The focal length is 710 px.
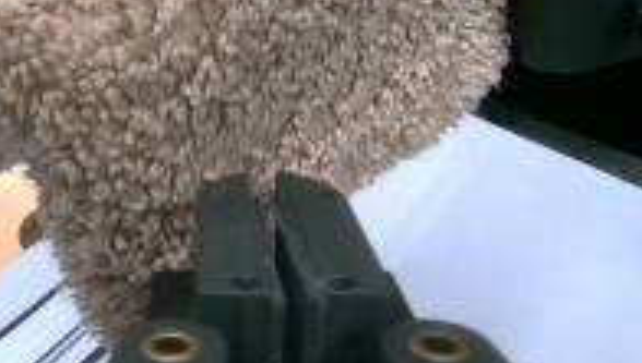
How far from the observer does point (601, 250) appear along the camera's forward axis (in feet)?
1.49

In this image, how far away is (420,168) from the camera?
1.601 feet

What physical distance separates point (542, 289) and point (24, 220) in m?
0.31

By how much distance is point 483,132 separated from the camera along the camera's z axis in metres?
0.52

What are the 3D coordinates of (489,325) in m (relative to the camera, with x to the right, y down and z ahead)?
(0.087, 0.077, 0.400)

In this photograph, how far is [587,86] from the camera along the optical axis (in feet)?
4.35

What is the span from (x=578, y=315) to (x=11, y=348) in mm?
304

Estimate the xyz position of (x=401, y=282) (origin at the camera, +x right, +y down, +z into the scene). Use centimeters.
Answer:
(4.3, 5.7, 41.5)

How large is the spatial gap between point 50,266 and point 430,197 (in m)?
0.24

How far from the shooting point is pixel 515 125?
1.43 meters

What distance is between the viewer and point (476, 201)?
47.0cm

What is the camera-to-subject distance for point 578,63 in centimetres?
16.1

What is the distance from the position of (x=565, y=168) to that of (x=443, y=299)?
152 mm

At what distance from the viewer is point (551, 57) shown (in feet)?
0.53

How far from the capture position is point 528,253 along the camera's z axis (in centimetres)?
44.3

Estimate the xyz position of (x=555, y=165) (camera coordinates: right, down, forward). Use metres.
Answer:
(0.151, -0.011, 0.506)
